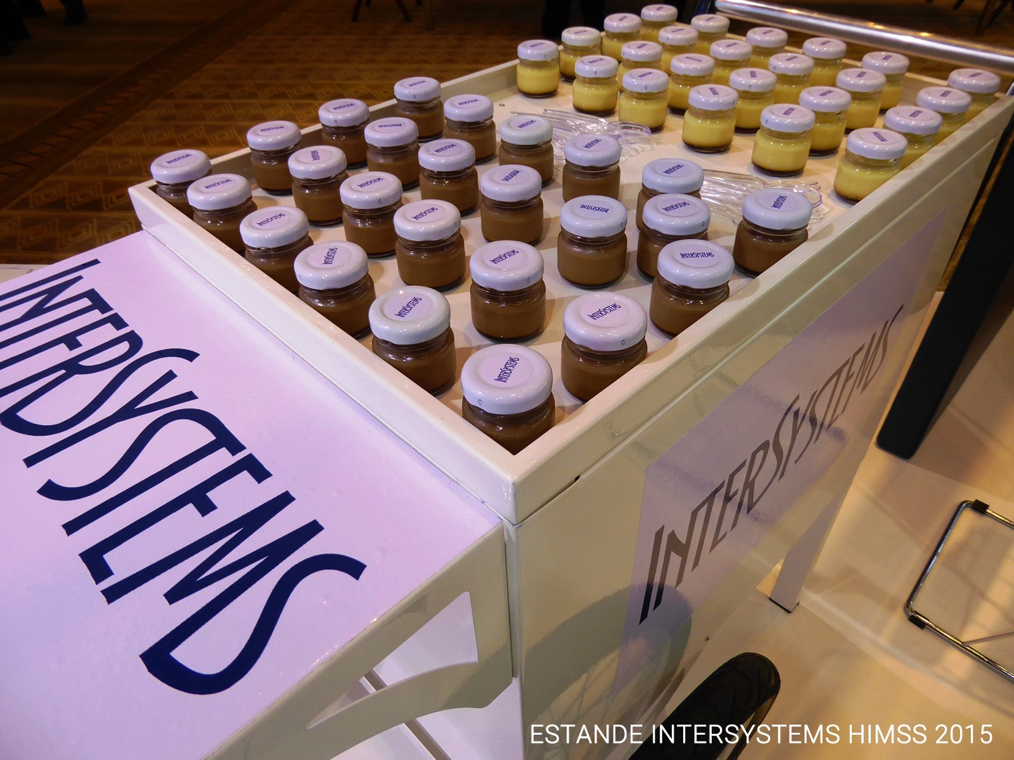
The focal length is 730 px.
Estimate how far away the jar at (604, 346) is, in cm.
42.3
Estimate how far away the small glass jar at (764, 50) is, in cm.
86.9
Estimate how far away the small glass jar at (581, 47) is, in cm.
89.6
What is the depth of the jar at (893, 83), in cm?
77.1
